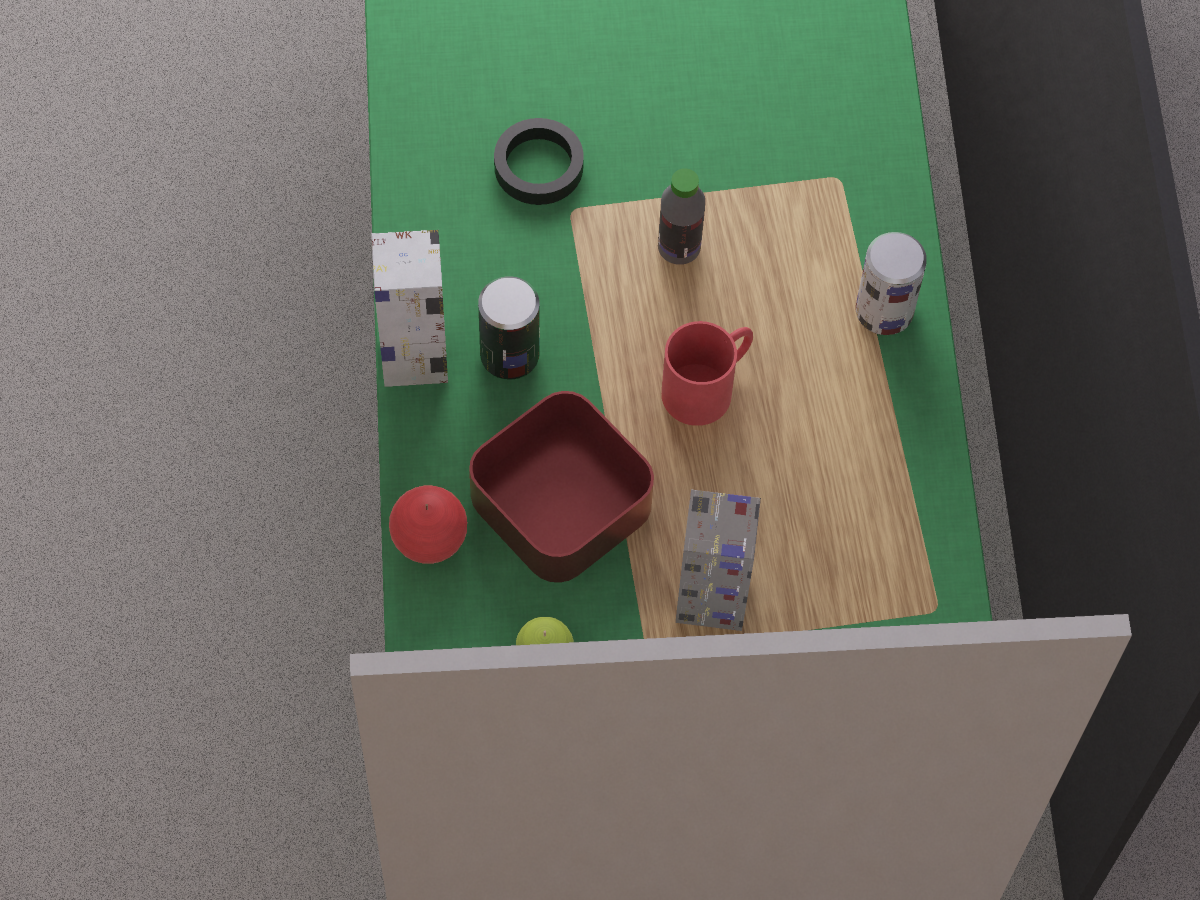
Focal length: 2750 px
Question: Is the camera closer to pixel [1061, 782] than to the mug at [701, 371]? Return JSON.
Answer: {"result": false}

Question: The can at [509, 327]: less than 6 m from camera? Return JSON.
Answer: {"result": true}

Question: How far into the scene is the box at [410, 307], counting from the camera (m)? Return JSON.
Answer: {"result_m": 2.89}

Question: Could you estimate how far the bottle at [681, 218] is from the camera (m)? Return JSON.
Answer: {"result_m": 3.03}

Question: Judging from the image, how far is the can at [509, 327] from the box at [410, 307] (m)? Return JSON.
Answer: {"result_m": 0.12}

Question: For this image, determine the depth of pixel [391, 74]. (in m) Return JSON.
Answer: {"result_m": 3.23}

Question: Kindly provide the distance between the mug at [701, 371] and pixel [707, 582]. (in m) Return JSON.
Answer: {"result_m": 0.33}

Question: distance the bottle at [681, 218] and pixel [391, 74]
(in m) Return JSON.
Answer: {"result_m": 0.43}

